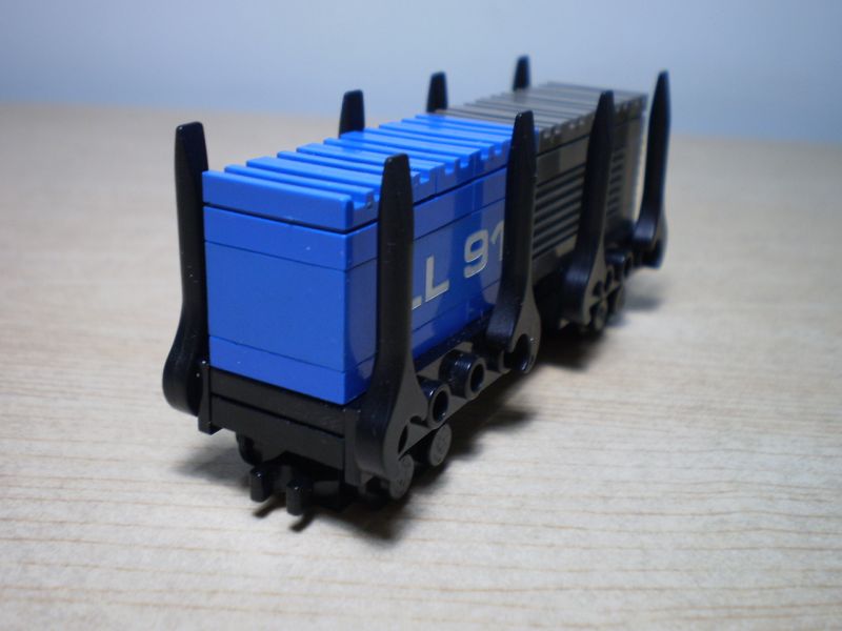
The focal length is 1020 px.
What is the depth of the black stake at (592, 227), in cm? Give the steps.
Opposite edges: (602, 92), (593, 329)
Physical span ≈ 3.0 cm
Span in pixels = sqrt((602 - 593)^2 + (329 - 92)^2) = 237 px
Depth = focal length * physical span / span in pixels = 1020 * 3.0 / 237 = 12.9 cm
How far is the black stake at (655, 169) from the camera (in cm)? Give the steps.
Opposite edges: (668, 72), (646, 267)
Physical span ≈ 2.9 cm
Span in pixels = sqrt((668 - 646)^2 + (267 - 72)^2) = 196 px
Depth = focal length * physical span / span in pixels = 1020 * 2.9 / 196 = 15.1 cm
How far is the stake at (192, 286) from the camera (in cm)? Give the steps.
Opposite edges: (196, 121), (181, 411)
Physical span ≈ 2.9 cm
Span in pixels = sqrt((196 - 181)^2 + (411 - 121)^2) = 290 px
Depth = focal length * physical span / span in pixels = 1020 * 2.9 / 290 = 10.2 cm
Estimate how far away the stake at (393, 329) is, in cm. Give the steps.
Opposite edges: (408, 158), (374, 477)
Physical span ≈ 2.9 cm
Span in pixels = sqrt((408 - 374)^2 + (477 - 158)^2) = 321 px
Depth = focal length * physical span / span in pixels = 1020 * 2.9 / 321 = 9.2 cm
